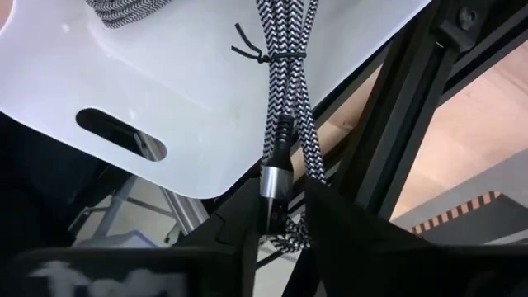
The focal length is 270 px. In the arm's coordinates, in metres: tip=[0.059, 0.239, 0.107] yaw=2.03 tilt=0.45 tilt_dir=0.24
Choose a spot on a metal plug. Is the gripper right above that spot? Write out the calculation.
Metal plug: at (272, 178)
Going straight down, the gripper lands at: (288, 192)
Error right in the image ≈ -0.006 m
Error up in the image ≈ 0.014 m
Image right, in the arm's axes = (cos(yaw), sin(yaw)) = (cos(2.03), sin(2.03)) = (-0.443, 0.896)
Image up, in the arm's axes = (-sin(yaw), cos(yaw)) = (-0.896, -0.443)
Move = error right · image right + error up · image up = -0.006 · (-0.443, 0.896) + 0.014 · (-0.896, -0.443) = (-0.010, -0.012) m
Goal = tip + move = (0.059, 0.239) + (-0.010, -0.012) = (0.049, 0.227) m
Length of the move = √((-0.010)² + (-0.012)²) = 0.016 m
Lined up (within 0.02 m)? 0.016 < 0.02, so yes
